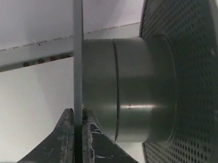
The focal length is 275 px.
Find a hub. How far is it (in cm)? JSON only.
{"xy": [129, 88], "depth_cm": 16.3}
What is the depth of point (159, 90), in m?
0.164
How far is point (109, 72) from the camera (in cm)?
16.5
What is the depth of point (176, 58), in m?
0.165
